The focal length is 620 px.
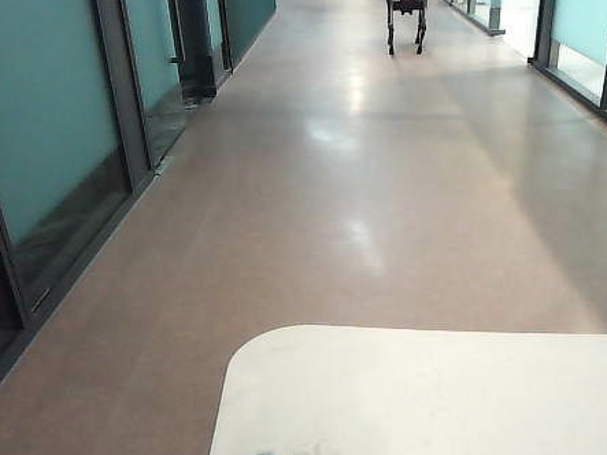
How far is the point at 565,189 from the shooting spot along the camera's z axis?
231.1cm

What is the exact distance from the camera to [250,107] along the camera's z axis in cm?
333.2

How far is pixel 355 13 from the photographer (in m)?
5.350

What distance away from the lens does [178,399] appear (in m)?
1.414

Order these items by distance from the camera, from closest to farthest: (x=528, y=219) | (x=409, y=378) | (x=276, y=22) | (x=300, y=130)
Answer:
(x=409, y=378)
(x=528, y=219)
(x=300, y=130)
(x=276, y=22)

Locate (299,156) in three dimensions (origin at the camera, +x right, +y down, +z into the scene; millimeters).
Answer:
(-17, -305, 2691)

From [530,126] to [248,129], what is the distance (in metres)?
1.358

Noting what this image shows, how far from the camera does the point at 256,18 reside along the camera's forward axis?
14.598 feet

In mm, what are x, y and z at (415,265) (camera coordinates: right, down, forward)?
(342, 115, 1875)

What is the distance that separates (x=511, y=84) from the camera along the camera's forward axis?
358.3 centimetres

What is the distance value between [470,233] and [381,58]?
97.99 inches

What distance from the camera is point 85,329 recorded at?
167.7 centimetres

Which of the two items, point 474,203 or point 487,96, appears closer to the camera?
point 474,203

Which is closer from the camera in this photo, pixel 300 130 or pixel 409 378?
pixel 409 378

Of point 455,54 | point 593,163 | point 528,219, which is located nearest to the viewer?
point 528,219

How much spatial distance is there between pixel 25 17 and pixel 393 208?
128.1cm

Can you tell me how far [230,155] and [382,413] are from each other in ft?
8.024

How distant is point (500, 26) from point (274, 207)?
3.038 meters

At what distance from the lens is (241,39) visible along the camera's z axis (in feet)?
13.433

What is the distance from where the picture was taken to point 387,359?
1.306 ft

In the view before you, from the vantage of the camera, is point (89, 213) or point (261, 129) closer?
point (89, 213)

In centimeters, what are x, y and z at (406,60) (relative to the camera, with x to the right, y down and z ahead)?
(68.5, -110.9, 412.9)

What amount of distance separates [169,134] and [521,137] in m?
1.619
